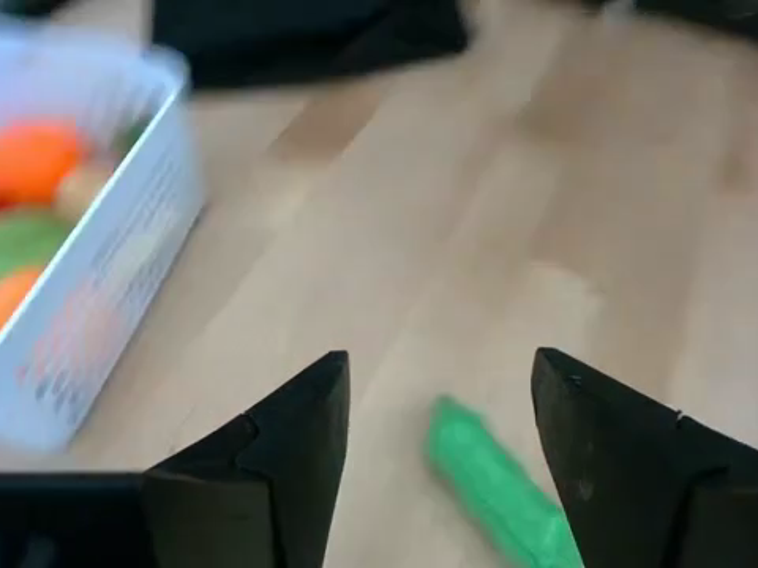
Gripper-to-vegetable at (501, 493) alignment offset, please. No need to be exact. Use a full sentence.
Before approaching the vegetable at (501, 493), the arm must first move 4 cm to the right and 10 cm down.

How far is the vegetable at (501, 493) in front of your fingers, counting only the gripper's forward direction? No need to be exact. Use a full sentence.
Looking down the gripper's axis, the fingertips are behind the vegetable at (501, 493) by 7 cm.

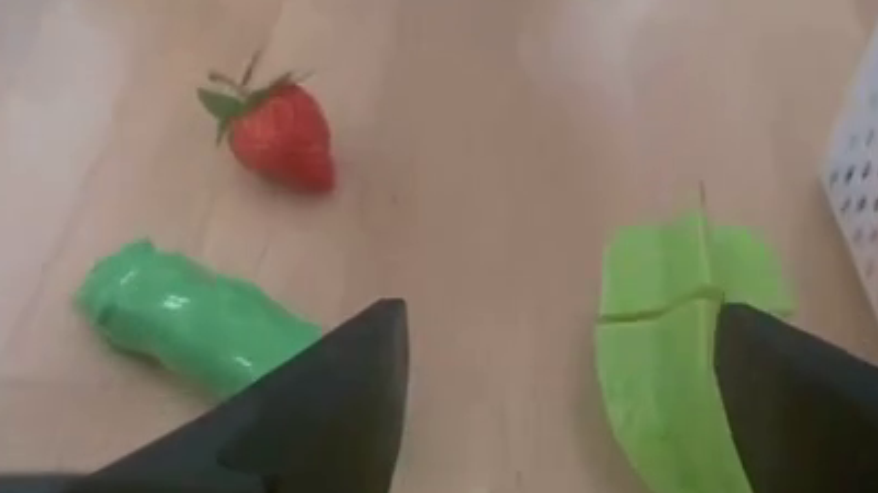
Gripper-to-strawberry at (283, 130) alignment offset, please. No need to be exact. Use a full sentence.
Before approaching the strawberry at (283, 130), the arm must first move 8 cm to the left and 1 cm up.

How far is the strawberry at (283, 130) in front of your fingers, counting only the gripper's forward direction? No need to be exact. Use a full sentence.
Looking down the gripper's axis, the fingertips are behind the strawberry at (283, 130) by 12 cm.

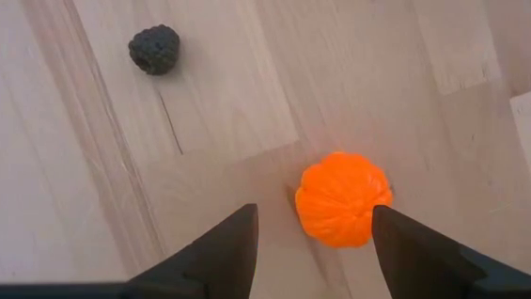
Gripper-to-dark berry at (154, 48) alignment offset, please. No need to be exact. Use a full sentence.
Before approaching the dark berry at (154, 48), the arm must first move 8 cm to the left and 6 cm up.

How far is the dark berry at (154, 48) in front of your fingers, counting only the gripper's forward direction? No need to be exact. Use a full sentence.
Looking down the gripper's axis, the fingertips are behind the dark berry at (154, 48) by 7 cm.

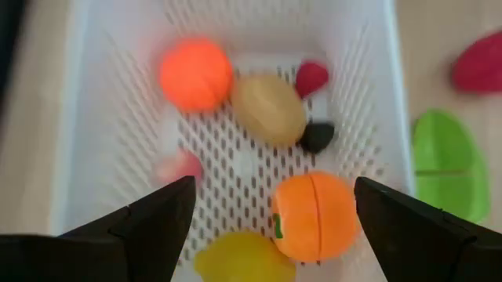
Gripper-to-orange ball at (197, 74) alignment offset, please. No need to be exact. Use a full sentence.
Before approaching the orange ball at (197, 74), the arm must first move 5 cm to the left and 4 cm up.

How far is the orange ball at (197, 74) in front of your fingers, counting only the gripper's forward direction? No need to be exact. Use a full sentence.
Looking down the gripper's axis, the fingertips are behind the orange ball at (197, 74) by 7 cm.

